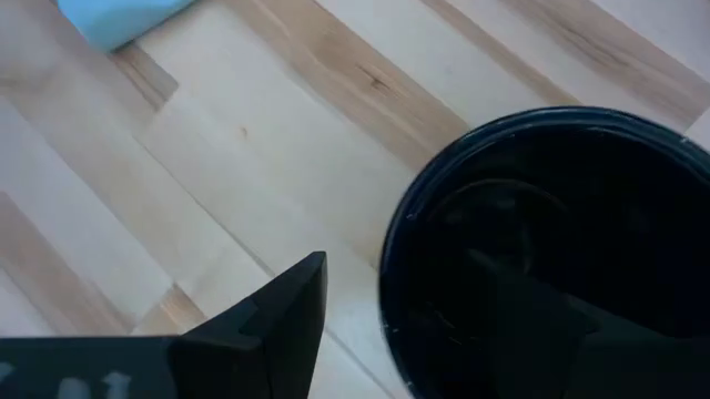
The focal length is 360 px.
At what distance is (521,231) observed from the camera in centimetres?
17.3

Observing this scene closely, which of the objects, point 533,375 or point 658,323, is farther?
point 658,323

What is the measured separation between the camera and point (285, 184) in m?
0.211

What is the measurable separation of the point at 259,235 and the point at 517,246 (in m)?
0.141

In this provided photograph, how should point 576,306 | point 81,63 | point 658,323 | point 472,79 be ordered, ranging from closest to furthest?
point 576,306 < point 658,323 < point 472,79 < point 81,63

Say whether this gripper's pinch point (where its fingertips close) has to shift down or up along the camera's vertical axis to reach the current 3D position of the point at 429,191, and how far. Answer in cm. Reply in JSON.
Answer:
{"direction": "up", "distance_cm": 2.2}

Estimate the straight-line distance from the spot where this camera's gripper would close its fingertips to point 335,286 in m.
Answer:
0.098

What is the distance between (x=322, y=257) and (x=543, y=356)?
5.7 cm

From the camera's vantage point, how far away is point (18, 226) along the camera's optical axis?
0.793ft

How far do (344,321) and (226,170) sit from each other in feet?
0.374

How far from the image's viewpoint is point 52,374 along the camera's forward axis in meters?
0.036

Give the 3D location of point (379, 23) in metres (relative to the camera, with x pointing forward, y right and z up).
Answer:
(0.209, 0.012, 0.105)

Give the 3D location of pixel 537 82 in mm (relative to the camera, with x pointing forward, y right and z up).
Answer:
(191, 96, 65)

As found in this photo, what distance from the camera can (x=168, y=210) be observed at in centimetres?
22.3

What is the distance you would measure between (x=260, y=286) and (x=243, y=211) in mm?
45

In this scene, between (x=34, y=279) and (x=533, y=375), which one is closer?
(x=533, y=375)

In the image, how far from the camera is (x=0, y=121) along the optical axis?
0.252 meters

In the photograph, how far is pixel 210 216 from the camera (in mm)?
217

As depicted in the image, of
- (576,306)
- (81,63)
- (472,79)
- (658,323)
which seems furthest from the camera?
(81,63)

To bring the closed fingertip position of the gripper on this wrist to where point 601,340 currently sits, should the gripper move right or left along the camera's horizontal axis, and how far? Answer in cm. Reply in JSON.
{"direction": "right", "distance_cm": 2.7}

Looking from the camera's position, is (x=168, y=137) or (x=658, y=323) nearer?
(x=658, y=323)

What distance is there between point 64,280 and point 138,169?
8.8 cm

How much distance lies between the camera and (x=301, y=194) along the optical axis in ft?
0.684

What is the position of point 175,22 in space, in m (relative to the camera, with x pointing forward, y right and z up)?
(0.234, -0.120, 0.119)

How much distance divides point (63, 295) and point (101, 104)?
0.128 metres

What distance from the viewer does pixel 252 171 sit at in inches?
8.47

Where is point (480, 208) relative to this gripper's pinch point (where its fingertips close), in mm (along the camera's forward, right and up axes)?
(63, 49, 16)
